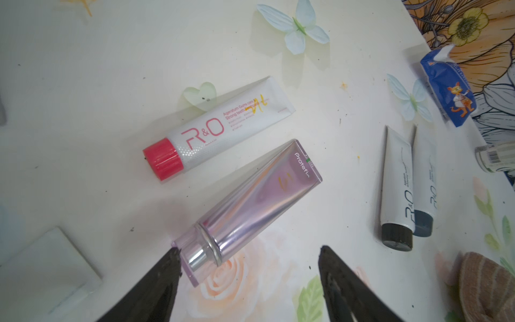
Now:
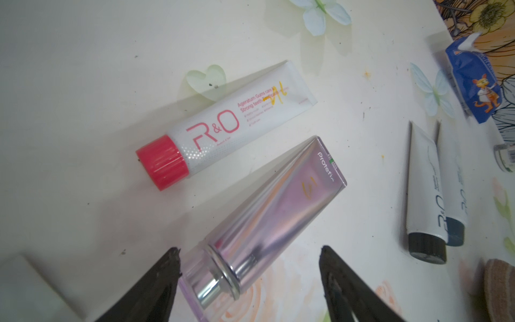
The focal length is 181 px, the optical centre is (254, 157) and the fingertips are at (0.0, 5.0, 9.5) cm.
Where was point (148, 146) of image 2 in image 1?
[152, 147]
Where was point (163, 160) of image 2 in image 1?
[163, 157]
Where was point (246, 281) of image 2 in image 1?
[227, 251]
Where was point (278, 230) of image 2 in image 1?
[257, 216]
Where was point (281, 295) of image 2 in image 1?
[261, 272]
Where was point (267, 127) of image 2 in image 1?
[250, 131]
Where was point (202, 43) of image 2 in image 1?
[197, 65]
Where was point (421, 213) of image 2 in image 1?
[392, 206]
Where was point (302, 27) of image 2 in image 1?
[283, 47]
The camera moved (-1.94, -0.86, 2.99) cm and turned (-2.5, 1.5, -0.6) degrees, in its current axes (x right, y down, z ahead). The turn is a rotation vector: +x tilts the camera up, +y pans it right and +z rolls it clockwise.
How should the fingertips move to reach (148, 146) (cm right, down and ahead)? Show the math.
In image 1: (152, 147)
Lens distortion: small
Without the rotation = (152, 147) rotated by (2.5, -1.5, 0.6) degrees = (145, 138)
Disparity in y = 138 - 146 = -8 px, too small to triangulate
Estimated depth ≈ 11.0 cm
Right of the camera = (x - centre x) × depth / focal length = (148 - 254) × 11.0 / 181 = -6.4 cm
Down from the camera = (y - centre y) × depth / focal length = (146 - 157) × 11.0 / 181 = -0.7 cm
Offset = (right, down, depth) - fingertips = (-6.4, -0.7, 11.0) - (0.0, 5.0, 9.5) = (-6.4, -5.7, 1.5) cm
Between the fingers? no
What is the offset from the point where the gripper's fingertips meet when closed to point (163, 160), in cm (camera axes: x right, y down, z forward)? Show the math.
In image 1: (163, 157)
Lens distortion: small
Without the rotation = (163, 157) rotated by (2.5, -1.5, 0.6) degrees = (157, 148)
Disparity in y = 148 - 160 = -12 px
Pixels from centre = 148 - 157 = -9 px
Depth = (focal length × move down - pixels from centre × move ahead) / disparity = (181 × (-0.86) - (-9) × 2.99) / (-12) = (-155.66 - (-26.91)) / (-12) = -128.75 / (-12) = 10.7 cm
Right of the camera = (x - centre x) × depth / focal length = (163 - 254) × 10.7 / 181 = -5.4 cm
Down from the camera = (y - centre y) × depth / focal length = (160 - 157) × 10.7 / 181 = 0.2 cm
Offset = (right, down, depth) - fingertips = (-5.4, 0.2, 10.7) - (0.0, 5.0, 9.5) = (-5.4, -4.8, 1.2) cm
Between the fingers? no
